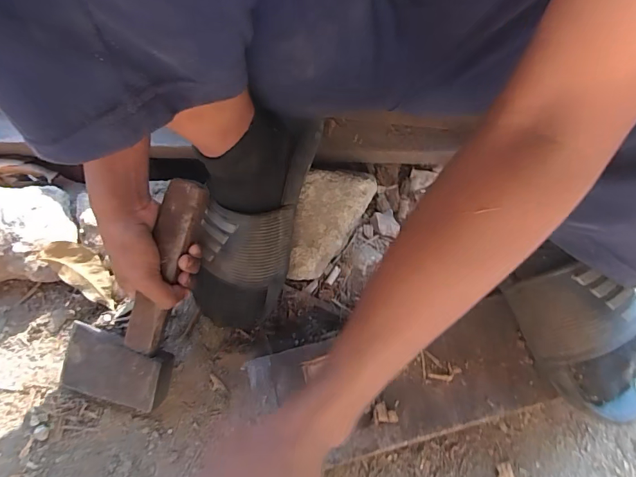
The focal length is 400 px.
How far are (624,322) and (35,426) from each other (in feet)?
1.86

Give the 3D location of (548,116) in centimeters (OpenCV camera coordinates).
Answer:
(11.0, -5.8, 19.2)

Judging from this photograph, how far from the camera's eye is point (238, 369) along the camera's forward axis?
43.8cm

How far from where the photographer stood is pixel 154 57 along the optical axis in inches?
7.73

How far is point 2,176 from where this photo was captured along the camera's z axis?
48.3cm

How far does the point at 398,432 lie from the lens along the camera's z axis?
1.199 feet

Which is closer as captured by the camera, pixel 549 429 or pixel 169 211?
pixel 169 211

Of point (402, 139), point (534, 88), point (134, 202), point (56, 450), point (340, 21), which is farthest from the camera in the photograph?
point (402, 139)

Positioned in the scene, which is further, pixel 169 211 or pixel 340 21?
pixel 169 211

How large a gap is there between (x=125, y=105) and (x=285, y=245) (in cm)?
24.2

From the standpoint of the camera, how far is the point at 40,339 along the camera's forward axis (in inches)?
17.26

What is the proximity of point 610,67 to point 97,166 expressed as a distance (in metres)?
0.35

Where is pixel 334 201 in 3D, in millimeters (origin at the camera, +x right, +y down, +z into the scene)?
(18, -41, 445)

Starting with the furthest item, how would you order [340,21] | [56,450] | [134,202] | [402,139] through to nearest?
[402,139]
[56,450]
[134,202]
[340,21]

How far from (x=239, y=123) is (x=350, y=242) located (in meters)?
0.22

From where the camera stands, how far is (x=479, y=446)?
0.42 metres

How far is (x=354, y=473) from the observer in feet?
1.33

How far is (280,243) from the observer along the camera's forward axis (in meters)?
0.41

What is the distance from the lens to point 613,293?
357 millimetres

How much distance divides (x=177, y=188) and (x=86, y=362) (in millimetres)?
201

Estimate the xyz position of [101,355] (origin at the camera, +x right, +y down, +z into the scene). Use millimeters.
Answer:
(-216, 117, 399)

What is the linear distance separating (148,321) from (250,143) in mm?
202

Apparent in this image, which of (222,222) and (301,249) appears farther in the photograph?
(301,249)
